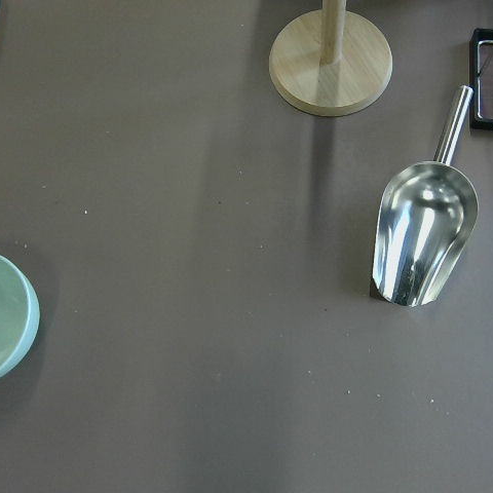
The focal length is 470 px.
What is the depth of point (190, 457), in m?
0.453
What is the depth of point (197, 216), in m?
0.531
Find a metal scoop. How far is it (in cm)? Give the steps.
Location: (426, 232)
Opposite edges: (397, 303), (469, 86)
Apparent span = √((469 − 397)² + (303 − 86)²) = 229 px
Real span ≈ 24.8 cm
Depth = focal length × real span / apparent span = 470 × 24.8 / 229 = 50.9 cm
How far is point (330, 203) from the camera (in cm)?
53.2
